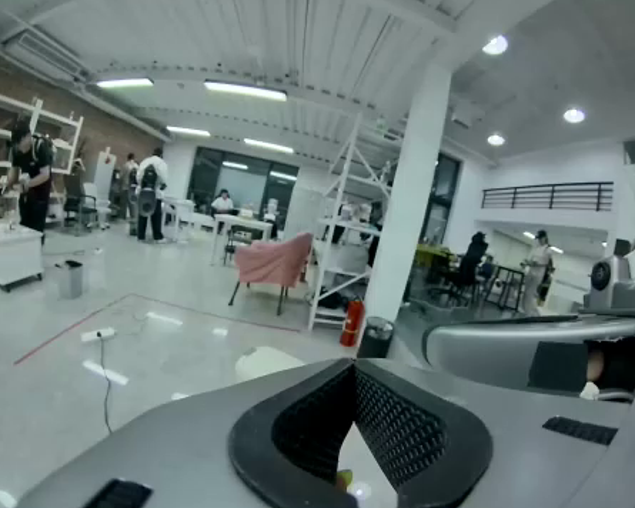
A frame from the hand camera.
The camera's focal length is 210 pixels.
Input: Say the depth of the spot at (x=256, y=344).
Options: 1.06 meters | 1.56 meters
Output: 1.56 meters
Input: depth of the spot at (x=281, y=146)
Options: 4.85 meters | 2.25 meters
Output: 4.85 meters
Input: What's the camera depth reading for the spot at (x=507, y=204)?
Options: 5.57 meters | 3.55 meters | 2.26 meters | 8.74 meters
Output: 5.57 meters
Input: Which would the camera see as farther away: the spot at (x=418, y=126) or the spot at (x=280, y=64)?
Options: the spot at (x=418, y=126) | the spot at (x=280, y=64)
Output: the spot at (x=280, y=64)
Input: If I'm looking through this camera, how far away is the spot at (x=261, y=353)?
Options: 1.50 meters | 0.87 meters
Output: 0.87 meters
